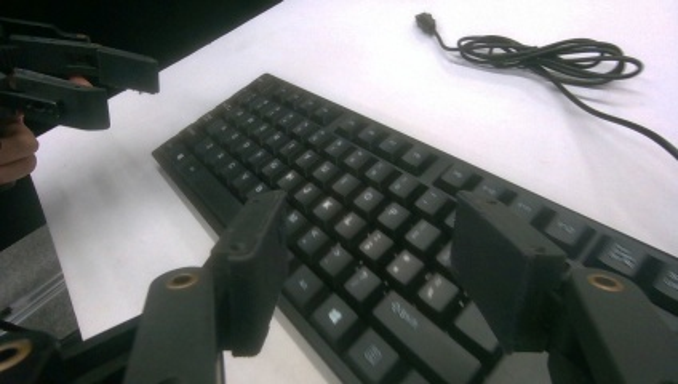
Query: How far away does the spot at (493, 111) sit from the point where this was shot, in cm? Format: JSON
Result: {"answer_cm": 25.0}
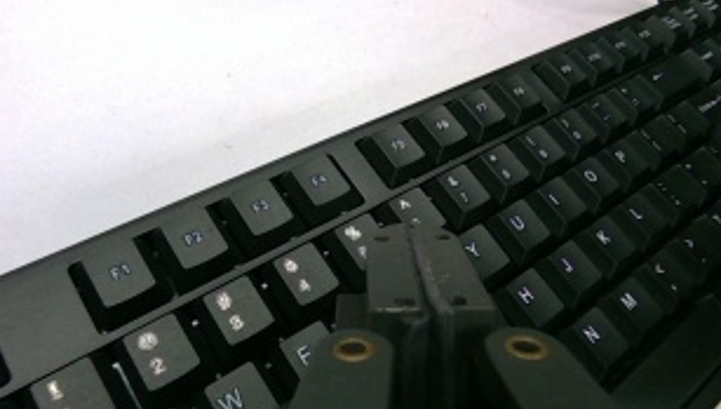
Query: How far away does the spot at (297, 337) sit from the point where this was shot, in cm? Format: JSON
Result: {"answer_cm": 12.0}
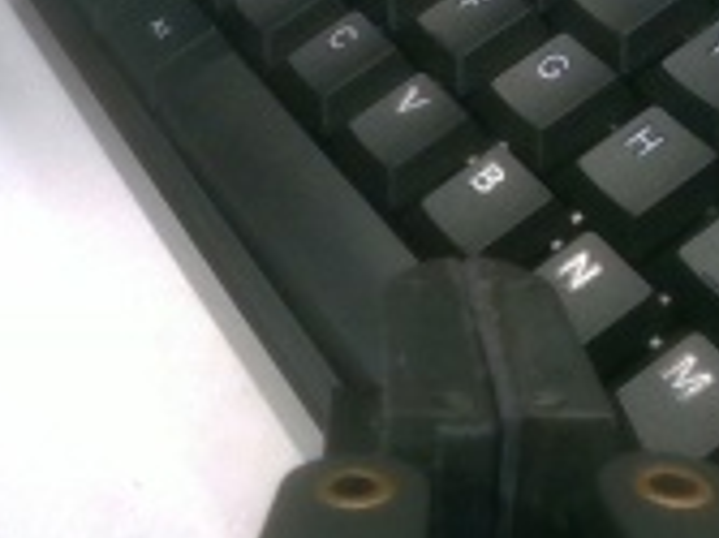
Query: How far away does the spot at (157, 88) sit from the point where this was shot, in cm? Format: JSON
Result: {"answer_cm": 15.6}
